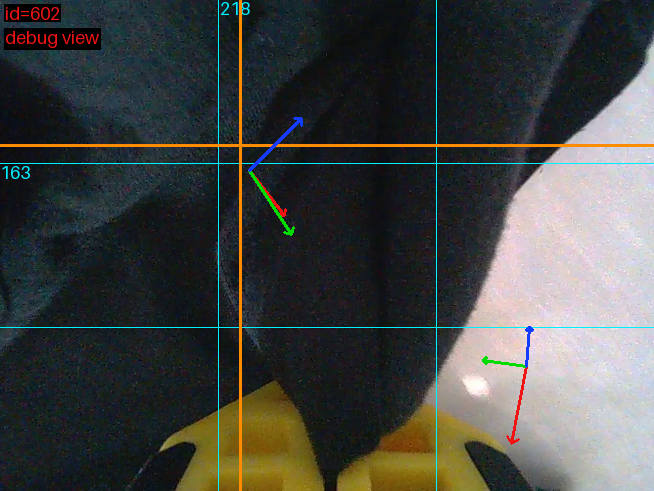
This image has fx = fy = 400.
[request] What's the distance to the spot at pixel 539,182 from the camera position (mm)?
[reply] 97
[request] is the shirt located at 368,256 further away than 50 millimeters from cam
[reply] yep
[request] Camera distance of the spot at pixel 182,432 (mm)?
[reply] 67
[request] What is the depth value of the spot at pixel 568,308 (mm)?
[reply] 103
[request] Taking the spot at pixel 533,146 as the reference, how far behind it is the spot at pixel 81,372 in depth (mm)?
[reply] 21
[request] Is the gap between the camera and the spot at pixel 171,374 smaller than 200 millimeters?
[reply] yep
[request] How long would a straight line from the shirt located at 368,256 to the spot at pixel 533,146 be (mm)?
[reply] 47
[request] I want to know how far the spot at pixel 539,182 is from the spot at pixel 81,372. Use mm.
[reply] 130
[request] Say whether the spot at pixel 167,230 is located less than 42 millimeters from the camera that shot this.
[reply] nope
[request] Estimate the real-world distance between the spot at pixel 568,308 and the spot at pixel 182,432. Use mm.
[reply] 96
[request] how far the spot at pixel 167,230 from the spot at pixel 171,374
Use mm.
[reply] 40
